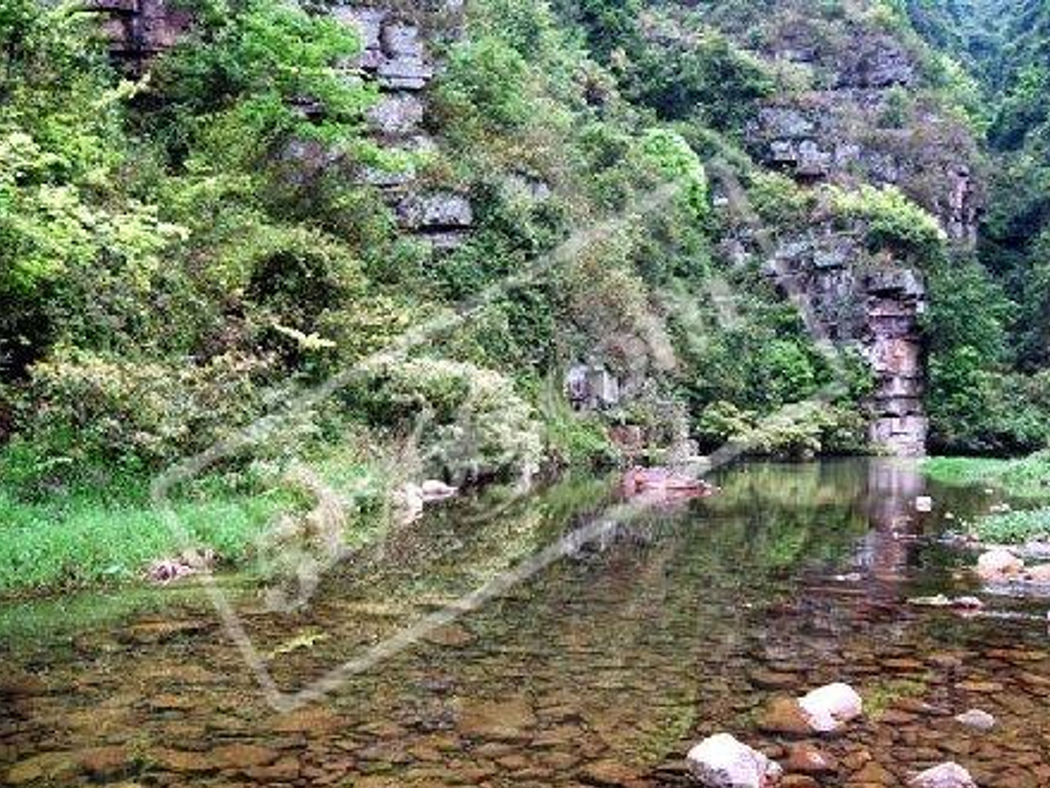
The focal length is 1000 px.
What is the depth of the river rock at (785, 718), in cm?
573.8
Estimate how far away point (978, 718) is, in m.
5.832
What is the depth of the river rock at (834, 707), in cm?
585.9
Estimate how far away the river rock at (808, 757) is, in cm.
513.9
